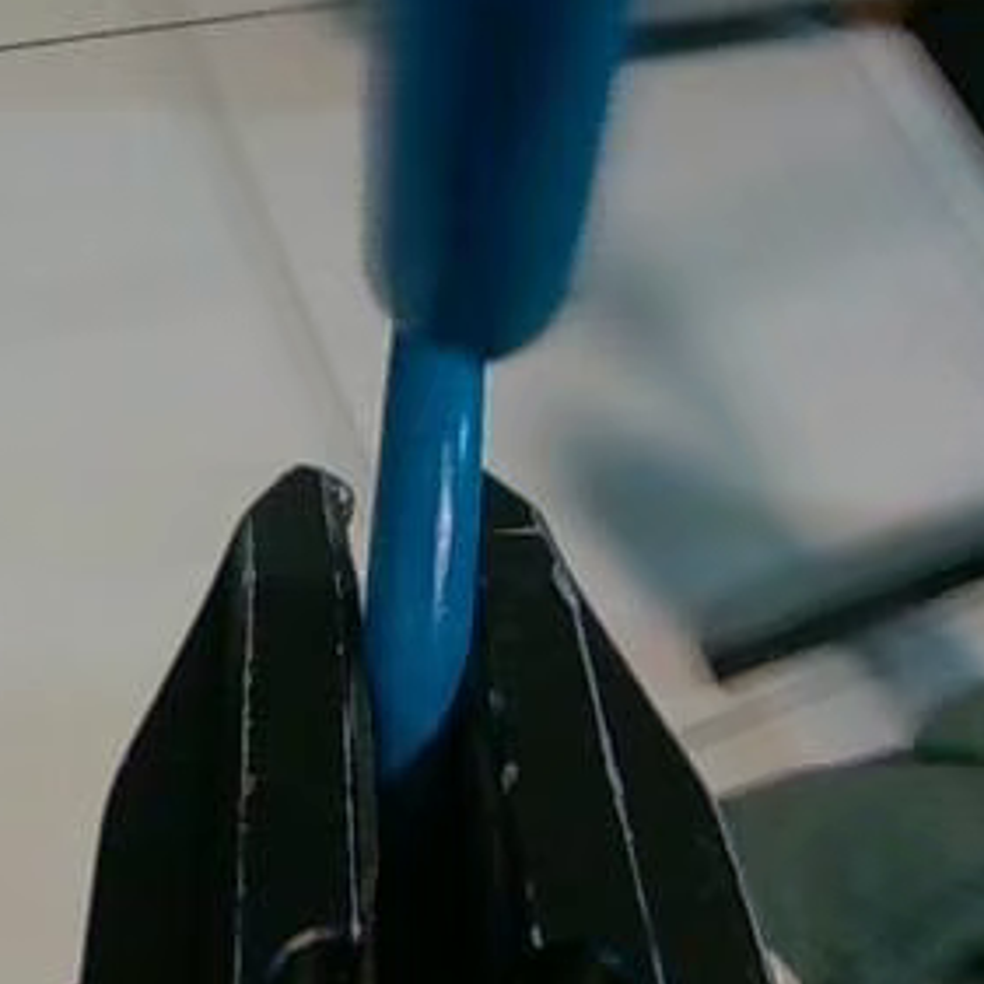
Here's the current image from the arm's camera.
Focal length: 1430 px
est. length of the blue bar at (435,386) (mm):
23
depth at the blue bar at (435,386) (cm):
8.0
